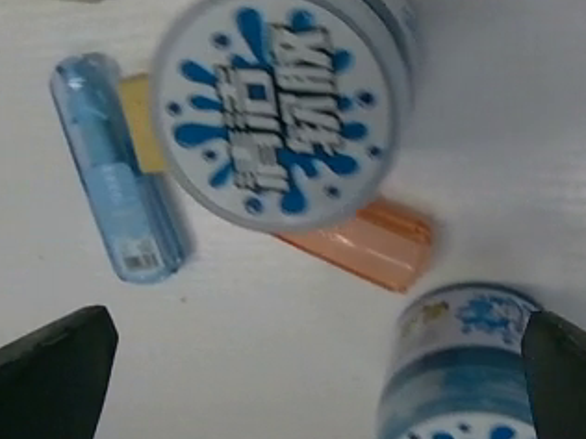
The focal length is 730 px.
[request] How far back from the lens is the spot at pixel (80, 423) (inches)?
[reply] Approx. 5.4 inches
[request] Say whether the spot at pixel (149, 278) is located less than 8 inches from the camera that shot this.
[reply] No
[request] the spot at pixel (216, 421) vs the spot at pixel (212, 58), which is further away
[reply] The spot at pixel (216, 421)
[request] The spot at pixel (512, 375) is less than 20 inches from camera, true?
[reply] Yes
[request] Relative to the camera, is the spot at pixel (381, 425) nearer than the spot at pixel (327, 280)?
[reply] Yes
[request] Calculate the distance from the spot at pixel (216, 421) to the spot at pixel (149, 278). (in inches)
[reply] Approx. 3.1 inches
